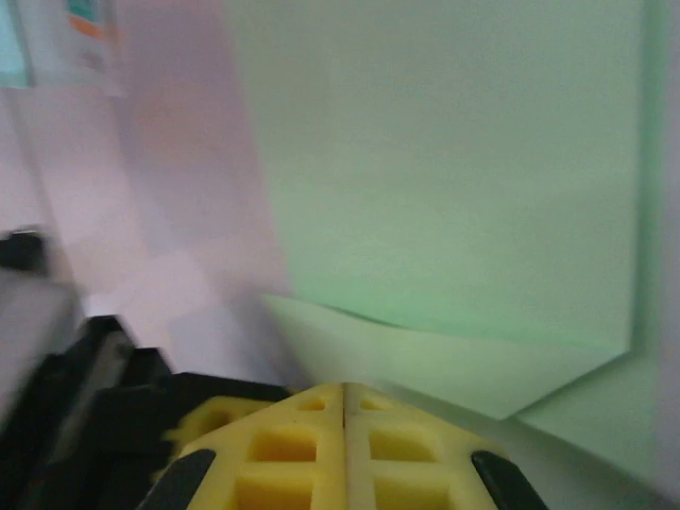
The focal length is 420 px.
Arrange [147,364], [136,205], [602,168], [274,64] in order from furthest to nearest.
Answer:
1. [136,205]
2. [147,364]
3. [274,64]
4. [602,168]

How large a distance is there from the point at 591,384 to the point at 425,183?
0.049 metres

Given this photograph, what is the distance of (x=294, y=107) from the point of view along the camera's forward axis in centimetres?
11.5

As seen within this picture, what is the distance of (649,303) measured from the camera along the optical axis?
64 mm

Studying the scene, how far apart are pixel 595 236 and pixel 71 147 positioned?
42.4cm

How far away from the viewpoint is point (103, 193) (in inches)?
12.73

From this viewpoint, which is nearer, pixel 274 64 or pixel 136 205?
pixel 274 64

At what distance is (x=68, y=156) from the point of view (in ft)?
1.290

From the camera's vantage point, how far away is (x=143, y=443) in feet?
0.374

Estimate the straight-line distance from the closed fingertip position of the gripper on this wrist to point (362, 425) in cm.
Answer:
2.3

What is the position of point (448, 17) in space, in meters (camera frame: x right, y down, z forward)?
(0.020, -0.043, 0.075)

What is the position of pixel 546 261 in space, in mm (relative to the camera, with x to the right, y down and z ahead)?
(37, 1, 74)

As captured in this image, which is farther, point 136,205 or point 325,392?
point 136,205

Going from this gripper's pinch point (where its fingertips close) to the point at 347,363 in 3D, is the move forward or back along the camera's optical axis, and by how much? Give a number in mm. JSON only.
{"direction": "forward", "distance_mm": 37}

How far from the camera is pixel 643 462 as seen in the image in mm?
71

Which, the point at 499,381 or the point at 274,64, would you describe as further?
the point at 274,64

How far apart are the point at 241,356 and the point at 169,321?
4.19 inches

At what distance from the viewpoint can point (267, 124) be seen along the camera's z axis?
0.128m

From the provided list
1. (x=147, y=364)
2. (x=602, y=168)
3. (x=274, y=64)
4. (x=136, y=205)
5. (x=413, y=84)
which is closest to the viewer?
(x=602, y=168)

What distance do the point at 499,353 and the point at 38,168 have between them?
705mm

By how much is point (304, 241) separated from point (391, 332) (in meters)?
0.040

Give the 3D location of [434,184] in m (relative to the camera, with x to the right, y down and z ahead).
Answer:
(0.020, -0.015, 0.088)

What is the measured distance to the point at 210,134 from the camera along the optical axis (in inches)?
6.21

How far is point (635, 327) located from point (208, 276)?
0.174 metres

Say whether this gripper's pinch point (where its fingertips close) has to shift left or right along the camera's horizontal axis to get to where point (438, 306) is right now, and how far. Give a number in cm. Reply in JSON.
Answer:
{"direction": "right", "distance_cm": 2.2}

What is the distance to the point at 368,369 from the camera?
12.4 cm

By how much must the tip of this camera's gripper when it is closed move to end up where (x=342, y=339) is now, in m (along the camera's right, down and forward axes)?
(0.000, -0.007, 0.036)
